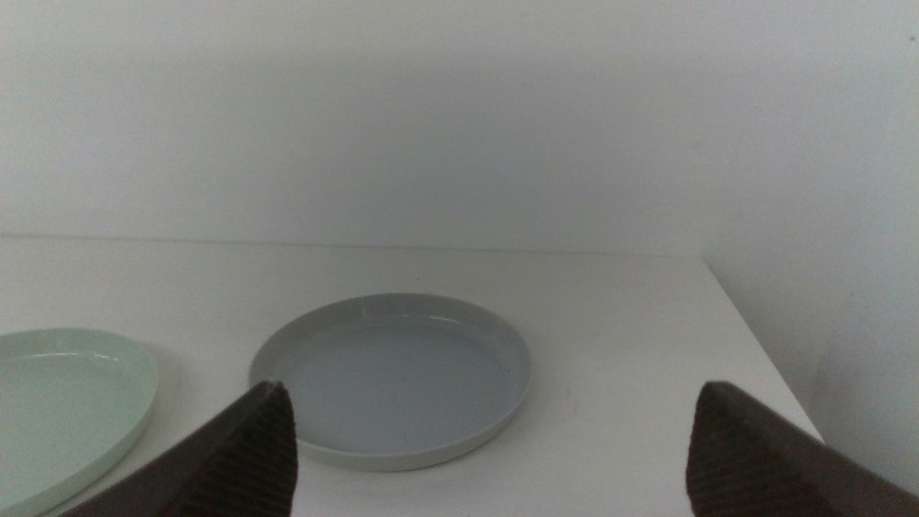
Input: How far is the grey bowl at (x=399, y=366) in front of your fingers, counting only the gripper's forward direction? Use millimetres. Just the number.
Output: 306
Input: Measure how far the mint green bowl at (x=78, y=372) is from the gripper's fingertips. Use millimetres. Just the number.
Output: 415
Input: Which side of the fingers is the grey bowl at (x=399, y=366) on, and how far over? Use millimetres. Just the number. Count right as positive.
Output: -48
